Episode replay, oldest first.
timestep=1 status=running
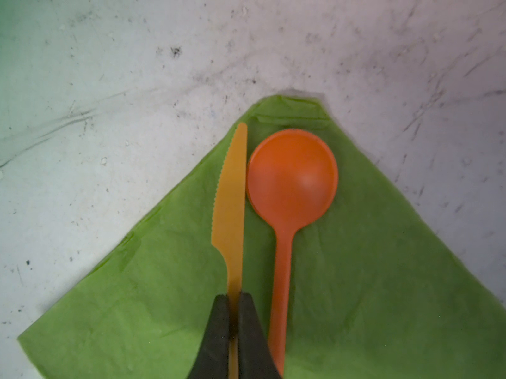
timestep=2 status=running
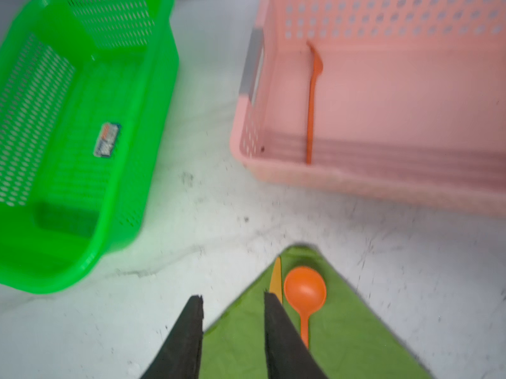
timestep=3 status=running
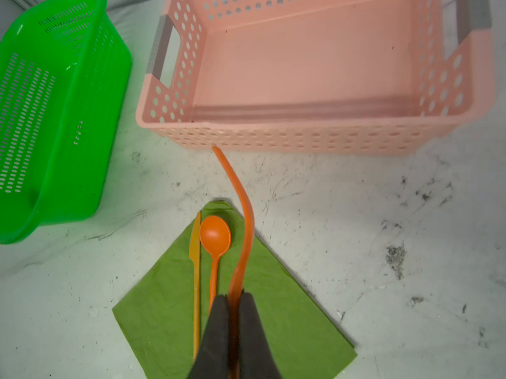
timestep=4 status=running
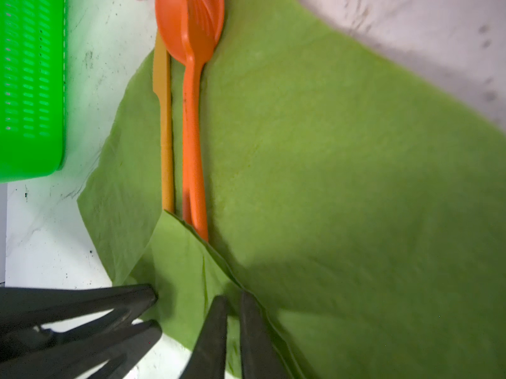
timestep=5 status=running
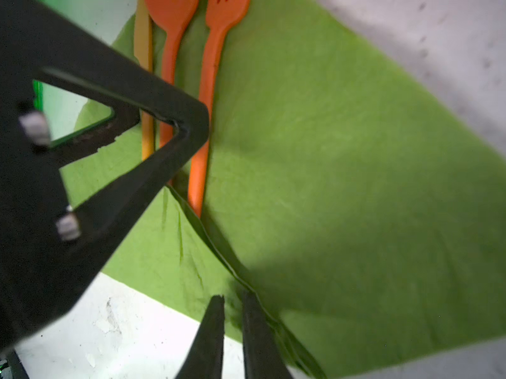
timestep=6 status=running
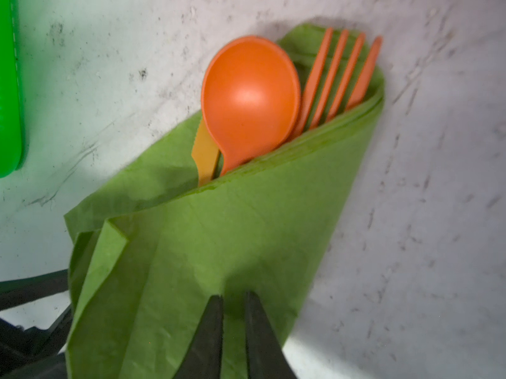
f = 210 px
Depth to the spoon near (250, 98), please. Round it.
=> 3 in.
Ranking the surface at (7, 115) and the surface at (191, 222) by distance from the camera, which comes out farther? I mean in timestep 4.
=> The surface at (7, 115).
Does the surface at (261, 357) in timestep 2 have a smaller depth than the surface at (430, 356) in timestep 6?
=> No.
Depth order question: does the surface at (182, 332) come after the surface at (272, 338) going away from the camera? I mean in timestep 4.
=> Yes.
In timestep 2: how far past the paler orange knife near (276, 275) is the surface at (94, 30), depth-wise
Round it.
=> 3 in.
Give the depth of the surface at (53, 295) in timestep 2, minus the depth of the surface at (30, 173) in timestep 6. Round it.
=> 4 in.
